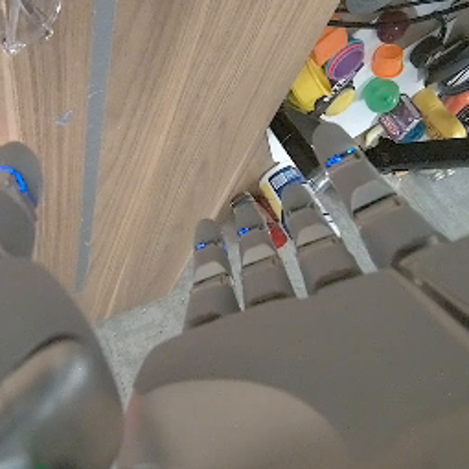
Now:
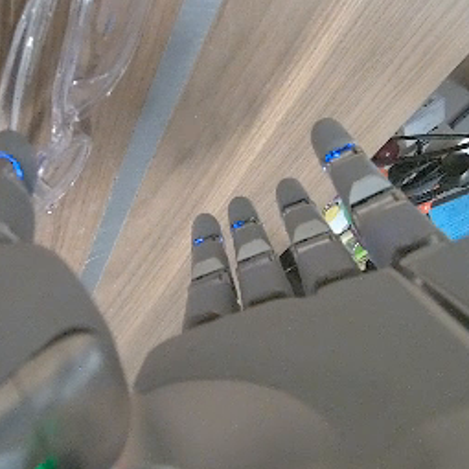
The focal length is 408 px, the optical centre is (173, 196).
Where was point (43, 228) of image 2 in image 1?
[47, 58]
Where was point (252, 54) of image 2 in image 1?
out of view
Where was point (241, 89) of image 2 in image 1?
out of view
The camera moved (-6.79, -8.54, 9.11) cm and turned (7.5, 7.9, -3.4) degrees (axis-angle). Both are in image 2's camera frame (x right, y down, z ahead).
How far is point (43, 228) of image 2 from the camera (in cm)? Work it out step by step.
In image 1: (47, 58)
Lens distortion: small, but non-square pixels can throw off triangulation
Depth ≈ 23.7 cm
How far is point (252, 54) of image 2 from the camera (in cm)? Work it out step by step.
In image 1: out of view, so can't triangulate
Depth ≈ 20.7 cm
